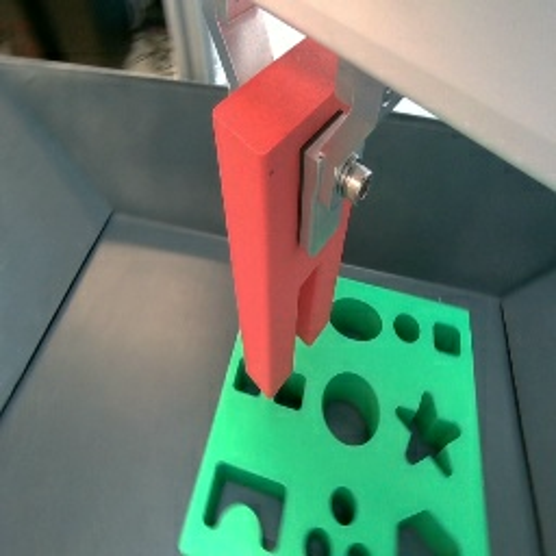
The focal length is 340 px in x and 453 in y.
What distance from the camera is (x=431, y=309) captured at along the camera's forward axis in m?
0.355

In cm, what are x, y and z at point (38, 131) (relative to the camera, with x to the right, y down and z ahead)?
(-30.4, -14.3, 43.6)

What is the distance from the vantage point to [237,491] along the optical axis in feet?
1.042

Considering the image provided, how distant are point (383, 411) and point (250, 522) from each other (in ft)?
0.444

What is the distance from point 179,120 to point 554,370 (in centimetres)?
45.3

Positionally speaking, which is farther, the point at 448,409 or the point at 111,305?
the point at 111,305

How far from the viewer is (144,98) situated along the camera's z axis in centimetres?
39.9

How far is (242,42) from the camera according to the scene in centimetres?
11.6

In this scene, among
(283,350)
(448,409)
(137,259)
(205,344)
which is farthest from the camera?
(137,259)

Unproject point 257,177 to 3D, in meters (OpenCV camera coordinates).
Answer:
(-0.004, -0.023, 0.104)

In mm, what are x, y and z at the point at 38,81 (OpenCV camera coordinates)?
(-285, -180, 410)

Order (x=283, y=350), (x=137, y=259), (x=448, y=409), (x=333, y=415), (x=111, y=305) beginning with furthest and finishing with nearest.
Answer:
(x=137, y=259) > (x=111, y=305) > (x=333, y=415) > (x=448, y=409) > (x=283, y=350)

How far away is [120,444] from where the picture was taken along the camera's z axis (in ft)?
1.128

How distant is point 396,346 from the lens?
13.22 inches

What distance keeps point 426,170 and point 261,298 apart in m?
0.300

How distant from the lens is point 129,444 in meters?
0.344

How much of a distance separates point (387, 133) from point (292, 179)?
291mm

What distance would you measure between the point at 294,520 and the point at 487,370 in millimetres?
256

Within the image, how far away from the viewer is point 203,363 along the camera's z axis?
0.384 m

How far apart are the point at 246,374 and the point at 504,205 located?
310mm

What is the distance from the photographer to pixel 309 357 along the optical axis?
1.089ft

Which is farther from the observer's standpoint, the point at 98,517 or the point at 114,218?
the point at 114,218

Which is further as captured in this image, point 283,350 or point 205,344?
point 205,344
